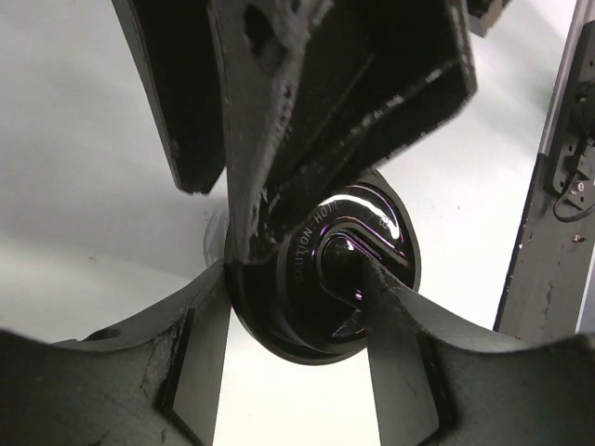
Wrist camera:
<question>Using depth, how far is the point at [506, 292] from the point at [408, 400], in m? Digits only.</question>
<answer>0.316</answer>
<question>Estimate the camera's range to the point at [71, 266]. Give it in m. Digits only.</question>
<answer>0.192</answer>
<question>Depth ordering question: the point at [155, 258] in front of the point at [462, 150] relative to the camera? Answer yes or no.</question>
<answer>Yes.</answer>
<question>For the point at [506, 292] and the point at [408, 400], how much farther from the camera is the first, in m? Digits only.</question>
<answer>0.263</answer>
<question>Is the point at [176, 335] located more distant from the camera compared to the point at [458, 255]? Answer yes or no.</question>
<answer>No.</answer>
<question>Using depth, how far is the point at [462, 150] from the point at [155, 258], in m? Digits only.</question>
<answer>0.266</answer>
